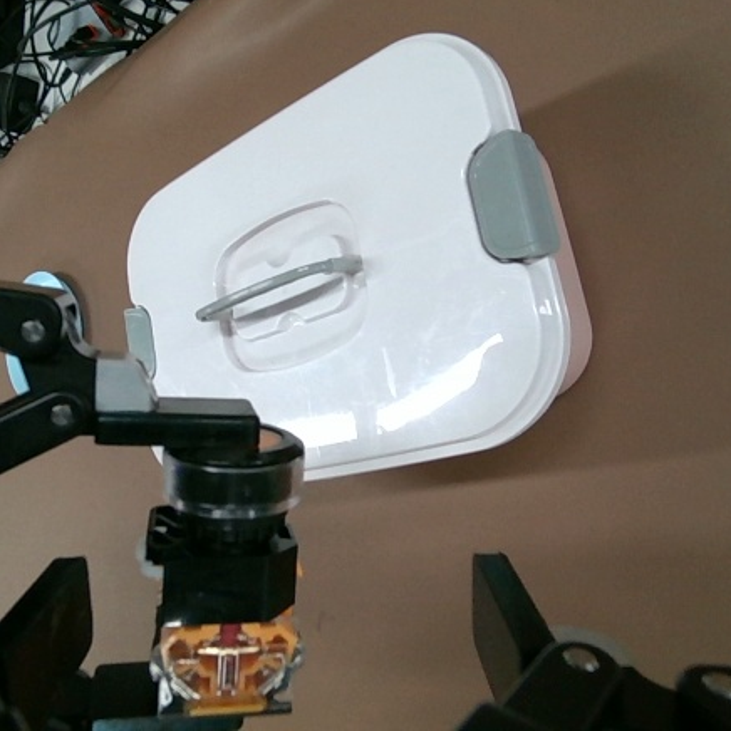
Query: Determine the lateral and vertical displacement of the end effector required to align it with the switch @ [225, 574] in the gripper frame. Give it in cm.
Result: left: 2.2 cm; down: 2.8 cm
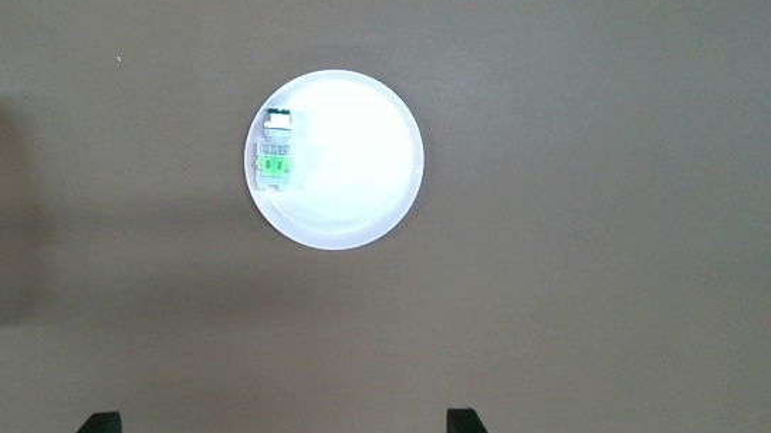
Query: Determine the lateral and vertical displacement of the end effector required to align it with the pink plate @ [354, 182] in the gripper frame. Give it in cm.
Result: right: 5.0 cm; up: 5.1 cm
